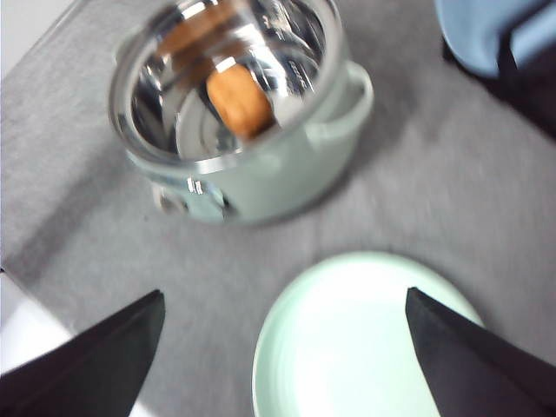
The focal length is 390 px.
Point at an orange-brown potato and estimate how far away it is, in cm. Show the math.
Location: (241, 100)
Endpoints: (218, 114), (259, 87)
Span in the image = sqrt((259 - 218)^2 + (114 - 87)^2) = 49 px
Real span: about 5.1 cm
Depth = focal length * real span / span in the image = 390 * 5.1 / 49 = 40.6 cm
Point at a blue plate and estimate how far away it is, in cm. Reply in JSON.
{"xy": [492, 30], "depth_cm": 39.4}
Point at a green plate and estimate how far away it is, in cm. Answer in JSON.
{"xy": [365, 347], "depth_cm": 34.8}
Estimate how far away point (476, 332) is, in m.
0.10
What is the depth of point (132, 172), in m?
0.53
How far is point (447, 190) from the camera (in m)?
0.39
